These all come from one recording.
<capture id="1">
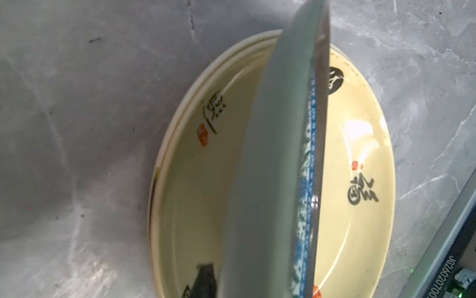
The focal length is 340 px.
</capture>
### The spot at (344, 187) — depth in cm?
Close to 20.8 cm.

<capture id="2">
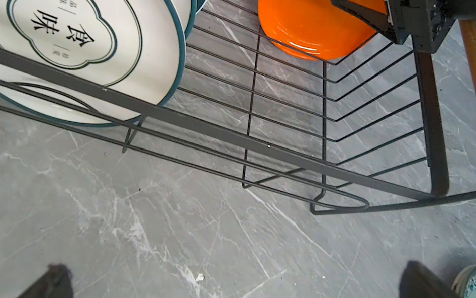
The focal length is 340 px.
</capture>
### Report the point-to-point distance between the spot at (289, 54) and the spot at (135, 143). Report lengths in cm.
Looks like 22.6 cm.

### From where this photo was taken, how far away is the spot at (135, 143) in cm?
Roughly 33.3 cm.

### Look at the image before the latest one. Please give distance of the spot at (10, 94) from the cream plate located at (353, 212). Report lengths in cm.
18.5 cm

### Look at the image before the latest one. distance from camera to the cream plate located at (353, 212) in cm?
The camera is 21.3 cm from the cream plate located at (353, 212).

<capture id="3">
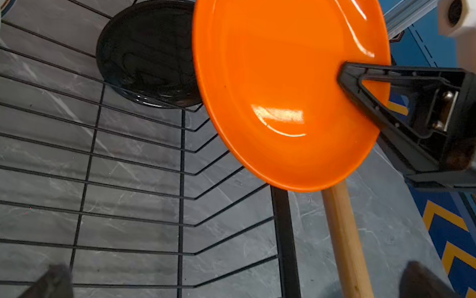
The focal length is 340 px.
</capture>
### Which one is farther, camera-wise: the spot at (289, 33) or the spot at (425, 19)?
The spot at (425, 19), it's more distant.

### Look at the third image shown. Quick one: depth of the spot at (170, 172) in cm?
Roughly 40.1 cm from the viewpoint.

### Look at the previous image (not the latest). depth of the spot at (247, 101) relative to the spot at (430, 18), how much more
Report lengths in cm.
Depth difference is 15.4 cm.

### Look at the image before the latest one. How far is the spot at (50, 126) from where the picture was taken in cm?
Maybe 30.5 cm.

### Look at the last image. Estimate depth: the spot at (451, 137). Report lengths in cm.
Somewhere near 21.0 cm.

